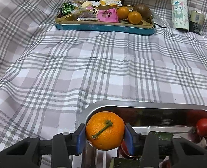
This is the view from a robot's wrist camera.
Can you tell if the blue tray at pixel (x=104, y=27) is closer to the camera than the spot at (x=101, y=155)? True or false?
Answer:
false
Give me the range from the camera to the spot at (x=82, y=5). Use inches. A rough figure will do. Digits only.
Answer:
18
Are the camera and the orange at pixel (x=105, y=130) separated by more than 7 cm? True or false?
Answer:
true
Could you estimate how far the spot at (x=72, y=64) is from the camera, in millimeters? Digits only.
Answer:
299
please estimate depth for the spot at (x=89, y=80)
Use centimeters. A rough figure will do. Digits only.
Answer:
27
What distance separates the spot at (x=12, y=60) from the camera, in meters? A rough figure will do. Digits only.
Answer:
0.33
